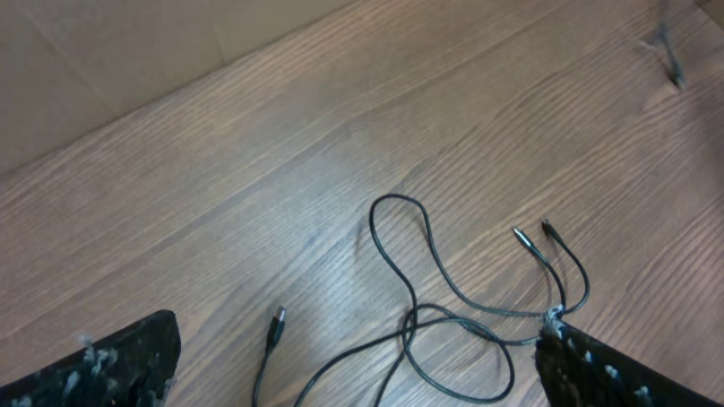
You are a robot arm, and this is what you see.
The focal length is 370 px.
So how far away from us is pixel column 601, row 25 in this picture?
~59.4 cm
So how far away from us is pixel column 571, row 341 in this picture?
~8.1 cm
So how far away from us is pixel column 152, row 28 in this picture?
~38.0 cm
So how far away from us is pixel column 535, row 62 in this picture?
~55.5 cm
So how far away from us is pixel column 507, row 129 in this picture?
~51.5 cm
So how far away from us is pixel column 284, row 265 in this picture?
~42.5 cm
